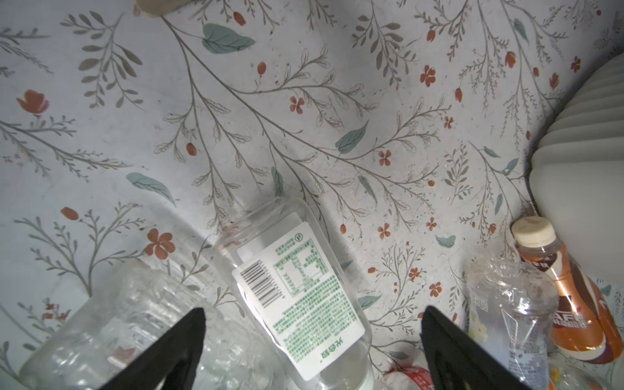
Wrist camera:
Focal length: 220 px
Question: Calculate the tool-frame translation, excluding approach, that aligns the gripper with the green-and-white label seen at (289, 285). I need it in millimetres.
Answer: Move 13 mm to the left and 22 mm down.

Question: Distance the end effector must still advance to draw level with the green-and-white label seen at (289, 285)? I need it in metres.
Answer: 0.04 m or so.

